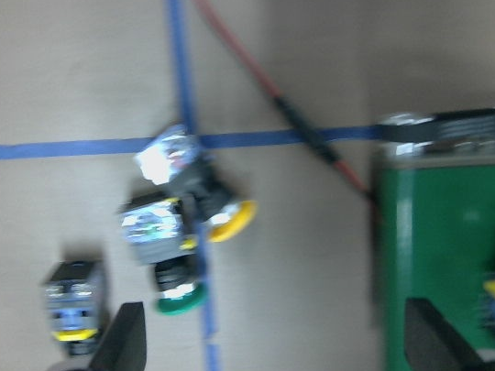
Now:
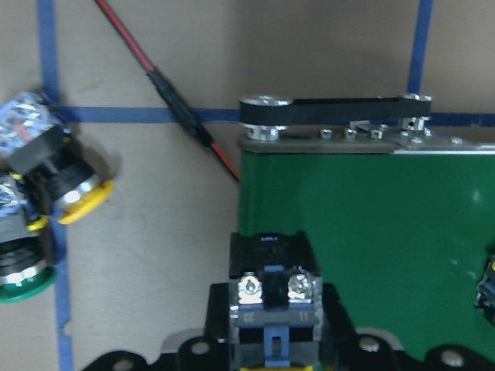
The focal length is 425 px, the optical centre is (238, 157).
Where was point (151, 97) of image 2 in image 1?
[278, 121]
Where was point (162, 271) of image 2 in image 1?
[297, 282]
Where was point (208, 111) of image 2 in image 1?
[332, 130]
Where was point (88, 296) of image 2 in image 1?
[230, 308]
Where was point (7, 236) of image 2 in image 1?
[167, 255]
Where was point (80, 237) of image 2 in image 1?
[222, 253]
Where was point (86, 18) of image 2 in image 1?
[219, 57]
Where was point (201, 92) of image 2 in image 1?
[325, 112]
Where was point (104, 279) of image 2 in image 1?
[244, 292]
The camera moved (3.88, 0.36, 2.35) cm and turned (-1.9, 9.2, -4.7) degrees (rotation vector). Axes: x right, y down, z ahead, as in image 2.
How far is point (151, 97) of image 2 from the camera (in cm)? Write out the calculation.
In image 1: (278, 121)
Lens distortion: small
With the camera's turn undone = (278, 121) rotated by (1.9, -9.2, 4.7) degrees = (213, 107)
Shift in x = 213 − 151 = 62 px
Pixels from centre = 213 − 238 = -25 px
Depth = (focal length × move right − pixels from centre × move ahead) ÷ shift = (425 × 3.88 − (-25) × 2.35) ÷ 62 = (1649 − (-58.75)) ÷ 62 = 1707.75 ÷ 62 = 27.5 cm
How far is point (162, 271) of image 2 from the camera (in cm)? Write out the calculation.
In image 1: (297, 282)
Lens distortion: small
With the camera's turn undone = (297, 282) rotated by (1.9, -9.2, 4.7) degrees = (219, 268)
Shift in x = 219 − 162 = 57 px
Pixels from centre = 219 − 238 = -19 px
Depth = (focal length × move right − pixels from centre × move ahead) ÷ shift = (425 × 3.88 − (-19) × 2.35) ÷ 57 = (1649 − (-44.65)) ÷ 57 = 1693.65 ÷ 57 = 29.7 cm
